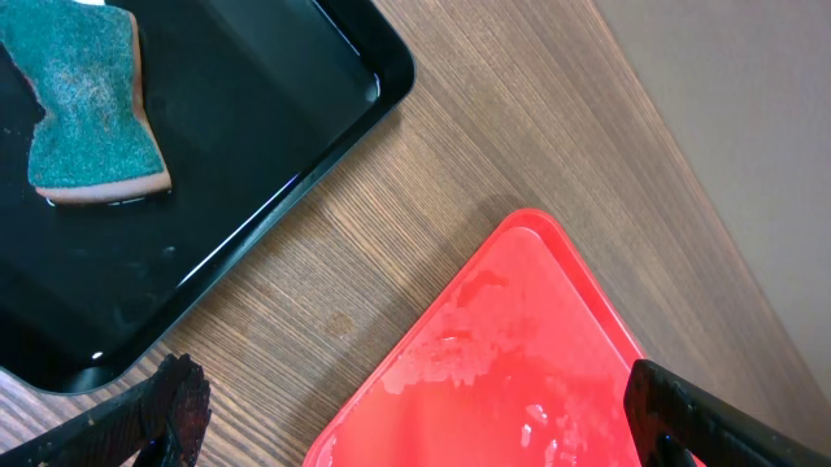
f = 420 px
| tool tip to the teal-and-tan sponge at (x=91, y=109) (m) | 0.21 |
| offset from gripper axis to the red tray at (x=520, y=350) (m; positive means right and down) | +0.09, +0.18 |
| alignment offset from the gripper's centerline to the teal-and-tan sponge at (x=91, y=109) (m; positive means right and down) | -0.16, -0.04 |
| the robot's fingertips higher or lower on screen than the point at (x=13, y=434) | higher |
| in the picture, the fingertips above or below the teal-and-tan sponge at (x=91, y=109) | below |
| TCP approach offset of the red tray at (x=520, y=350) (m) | 0.21 |
